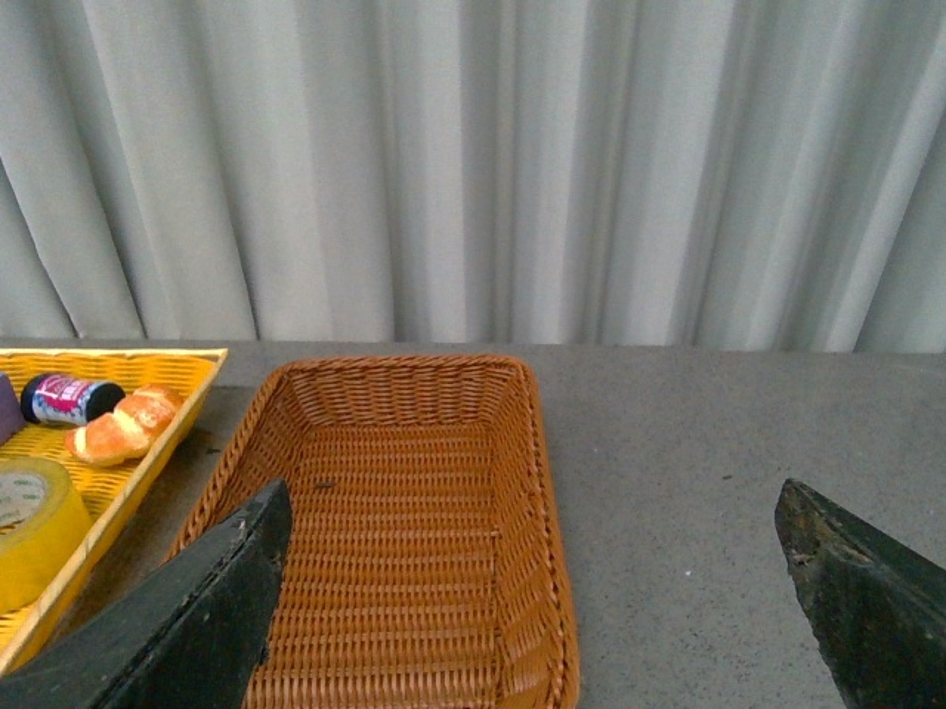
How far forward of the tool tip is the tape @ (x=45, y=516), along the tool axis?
20.5 centimeters

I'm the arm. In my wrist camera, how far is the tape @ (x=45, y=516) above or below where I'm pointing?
Down by 21.1 centimeters

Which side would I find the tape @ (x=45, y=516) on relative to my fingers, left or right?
Left

